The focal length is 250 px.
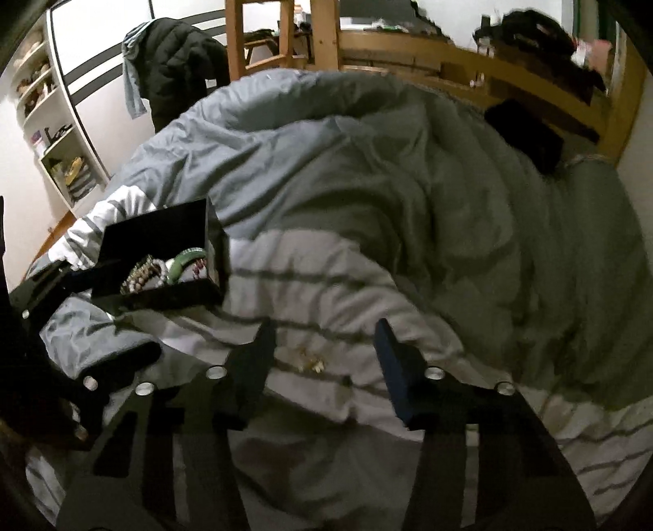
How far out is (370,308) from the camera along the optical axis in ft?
0.680

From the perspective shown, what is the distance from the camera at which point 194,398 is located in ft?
0.218

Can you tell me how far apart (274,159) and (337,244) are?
205 mm

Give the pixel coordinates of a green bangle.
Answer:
(183, 261)

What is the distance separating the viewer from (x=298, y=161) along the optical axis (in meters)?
0.355

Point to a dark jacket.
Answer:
(179,69)

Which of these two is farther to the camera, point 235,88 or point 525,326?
point 235,88

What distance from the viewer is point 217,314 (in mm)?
262

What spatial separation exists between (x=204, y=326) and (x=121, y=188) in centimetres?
29.6

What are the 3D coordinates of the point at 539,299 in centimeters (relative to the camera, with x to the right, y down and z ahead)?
(24.9, 4.1, 21.5)

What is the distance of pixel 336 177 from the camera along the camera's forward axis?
305 mm

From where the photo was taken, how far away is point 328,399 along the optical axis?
20.0 cm

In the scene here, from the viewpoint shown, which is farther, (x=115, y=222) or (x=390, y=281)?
(x=115, y=222)

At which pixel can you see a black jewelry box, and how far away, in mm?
(159, 261), 296 mm

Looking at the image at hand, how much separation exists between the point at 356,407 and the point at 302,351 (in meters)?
0.084

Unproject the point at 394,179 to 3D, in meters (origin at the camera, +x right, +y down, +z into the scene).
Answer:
(0.087, -0.108, 0.301)

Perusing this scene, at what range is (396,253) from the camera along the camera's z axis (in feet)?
0.891

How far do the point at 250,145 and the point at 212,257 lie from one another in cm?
20.1

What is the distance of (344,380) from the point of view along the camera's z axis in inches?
8.47

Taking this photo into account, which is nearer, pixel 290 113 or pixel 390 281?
pixel 390 281
